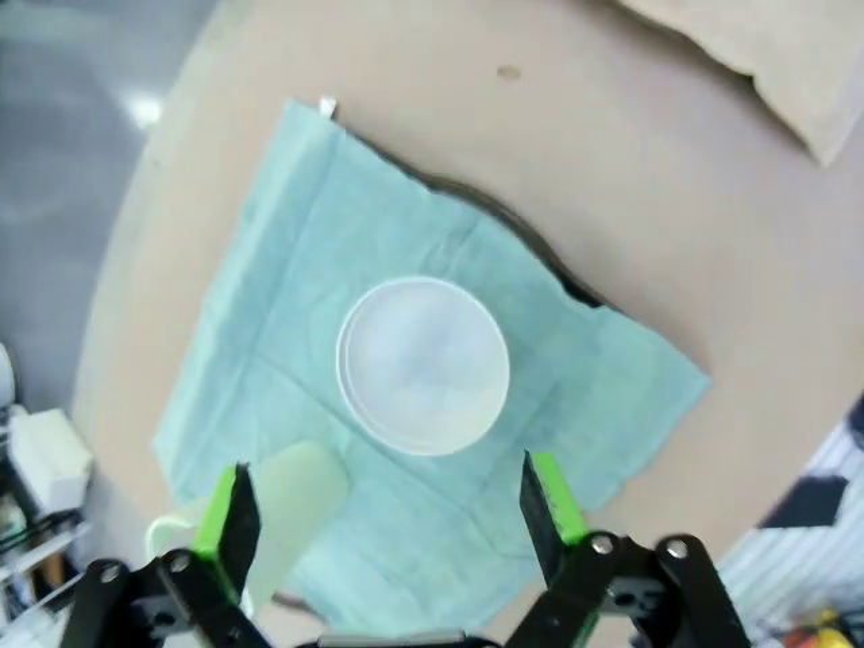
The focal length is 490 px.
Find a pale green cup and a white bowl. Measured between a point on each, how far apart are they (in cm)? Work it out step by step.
Pale green cup: pixel (290, 506), depth ≈ 31.5 cm
White bowl: pixel (421, 366), depth ≈ 35.1 cm
Gap in the image plane ≈ 13.2 cm
Depth gap = 35.1 − 31.5 = 3.6 cm
Straight-line distance = √(gap in the image plane² + depth gap²) = √(13.2² + 3.6²) = 13.7 cm
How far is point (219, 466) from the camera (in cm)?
43.5
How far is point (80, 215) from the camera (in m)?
1.550
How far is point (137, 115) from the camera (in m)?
1.398
